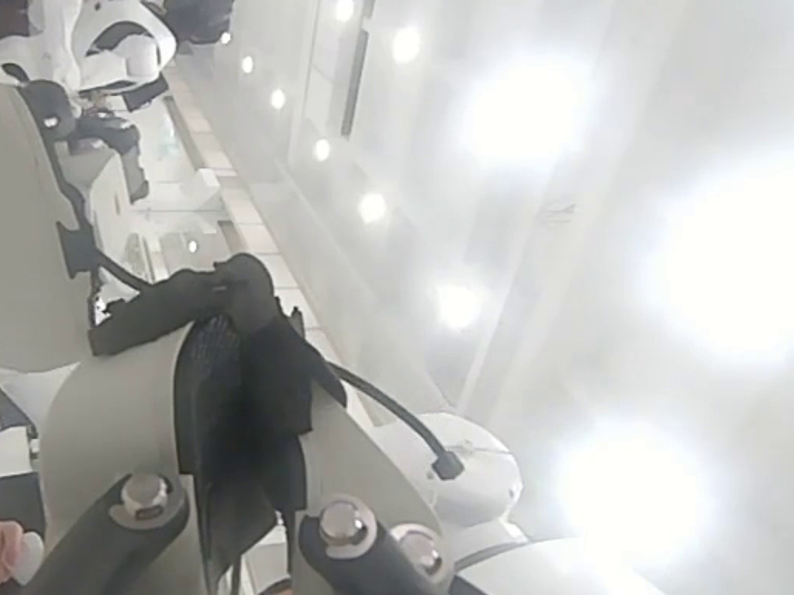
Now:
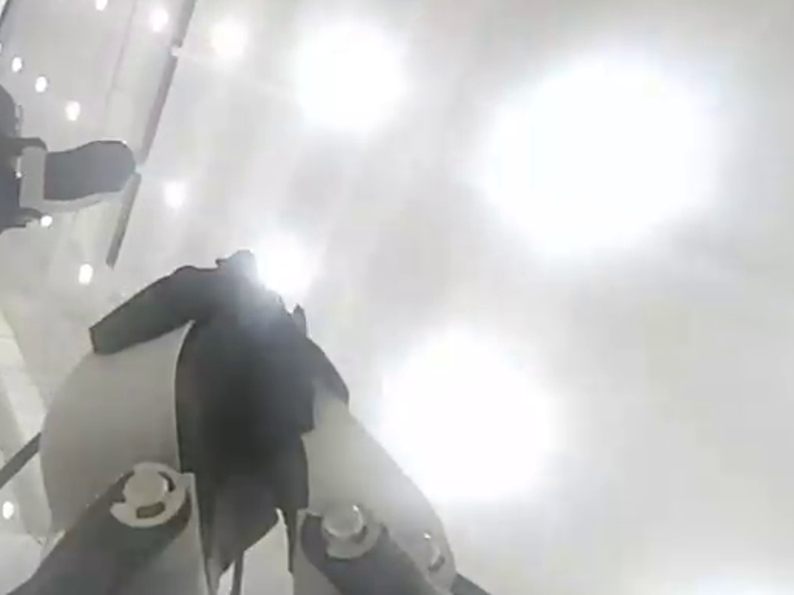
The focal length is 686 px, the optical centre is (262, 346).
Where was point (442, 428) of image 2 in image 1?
[755, 273]
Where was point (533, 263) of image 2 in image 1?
out of view
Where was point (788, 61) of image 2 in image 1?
out of view
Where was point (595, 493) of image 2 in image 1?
out of view
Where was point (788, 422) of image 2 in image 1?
out of view
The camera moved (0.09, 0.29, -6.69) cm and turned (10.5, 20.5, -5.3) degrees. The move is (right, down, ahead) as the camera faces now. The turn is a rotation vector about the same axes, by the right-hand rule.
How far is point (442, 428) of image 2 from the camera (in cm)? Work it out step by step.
Match in image 1: (755, 273)
Lens distortion: small
Without the rotation = (755, 273) rotated by (-10.5, -20.5, 5.3) degrees = (447, 430)
Parallax in x = 447 - 442 = 5 px, too small to triangulate
Depth ≈ 395.1 cm
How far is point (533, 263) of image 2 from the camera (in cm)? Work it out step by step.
Match in image 1: out of view, so can't triangulate
Depth ≈ 361.8 cm
